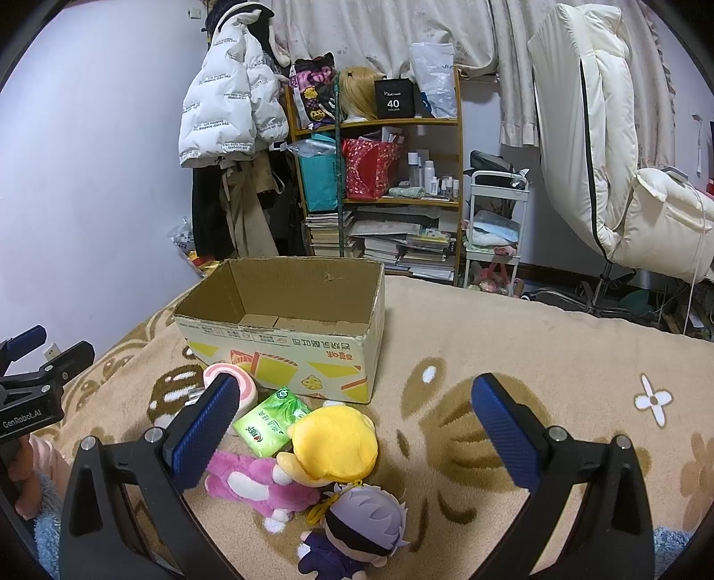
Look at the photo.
Input: The white trolley seen at (496, 232) and the point at (428, 242): which is further from the camera? Reply in plain English.
Output: The point at (428, 242), I'd say.
Input: What distance is the green tissue pack seen at (270, 422) from the camera at? Reply in plain English.
Output: Somewhere near 9.4 in.
Input: How far off is the purple-haired doll seen at (357, 531) from whoever took this picture? Reply in plain English.
Output: The depth is 6.1 in.
Input: between the yellow plush seen at (335, 441) and the point at (515, 336) which is further from camera
Reply in plain English.
Output: The point at (515, 336) is further away.
